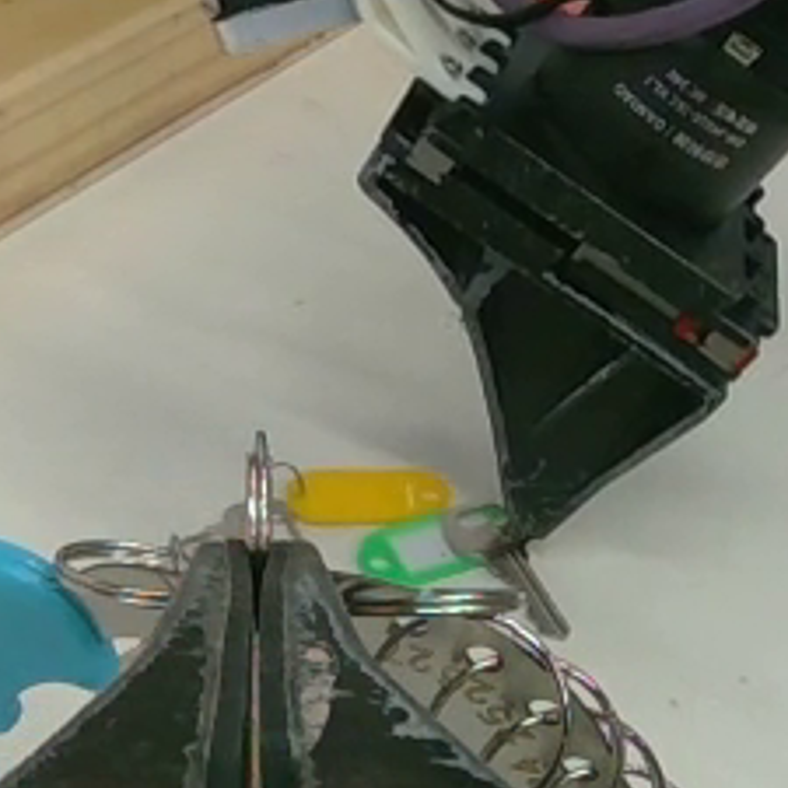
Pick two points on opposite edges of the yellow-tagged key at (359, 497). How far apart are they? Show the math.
Real size ≈ 4.7 cm
Edge pixels: (292, 497), (453, 497)
Apparent size = 453 - 292 = 161 px
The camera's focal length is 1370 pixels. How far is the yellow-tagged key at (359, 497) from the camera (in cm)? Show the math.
Depth = focal length × real size / apparent size = 1370 × 4.7 / 161 = 40.0 cm
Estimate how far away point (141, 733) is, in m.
0.092
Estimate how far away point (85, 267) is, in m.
0.511
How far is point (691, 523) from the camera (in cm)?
39.3
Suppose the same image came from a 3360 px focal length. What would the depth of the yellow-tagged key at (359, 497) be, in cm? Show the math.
Depth = focal length × real size / apparent size = 3360 × 4.7 / 161 = 98.1 cm
